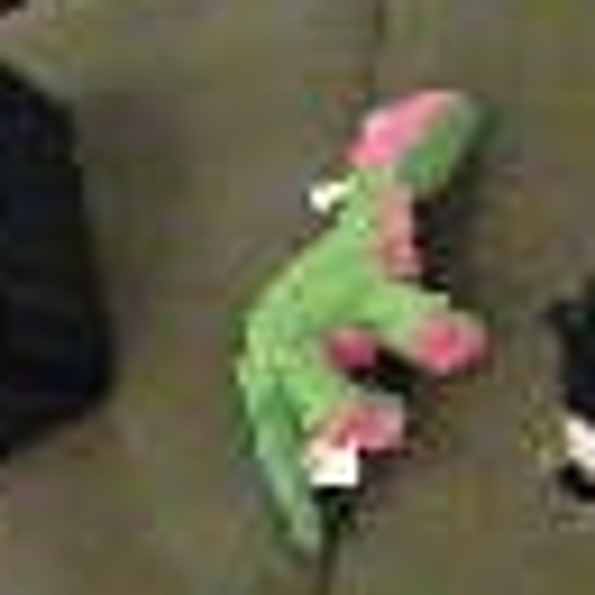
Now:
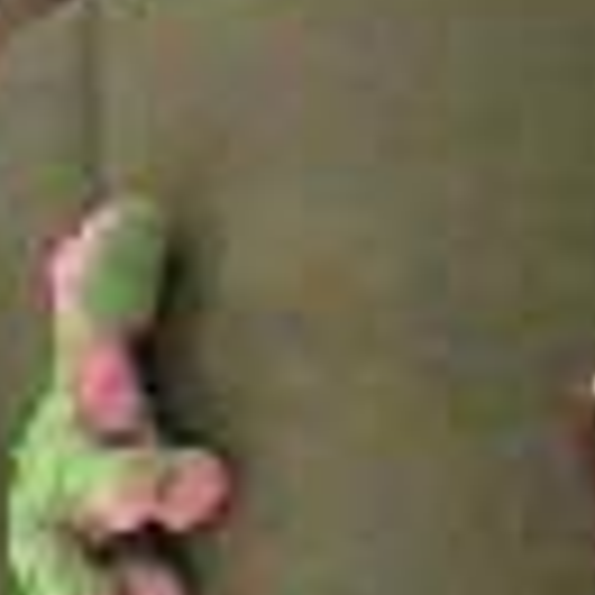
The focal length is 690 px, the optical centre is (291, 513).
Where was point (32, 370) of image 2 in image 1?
[264, 207]
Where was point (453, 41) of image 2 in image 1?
out of view
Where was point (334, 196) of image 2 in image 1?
out of view
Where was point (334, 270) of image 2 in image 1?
out of view
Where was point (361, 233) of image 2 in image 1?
out of view
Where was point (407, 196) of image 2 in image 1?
out of view
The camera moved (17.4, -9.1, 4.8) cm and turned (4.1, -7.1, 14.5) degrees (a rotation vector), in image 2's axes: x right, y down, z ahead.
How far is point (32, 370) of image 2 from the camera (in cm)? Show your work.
Match in image 1: (264, 207)
Lens distortion: too large to triangulate
Estimated depth: about 47.2 cm
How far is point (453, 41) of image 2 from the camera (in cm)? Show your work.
Match in image 1: out of view, so can't triangulate
Estimated depth: about 29.5 cm
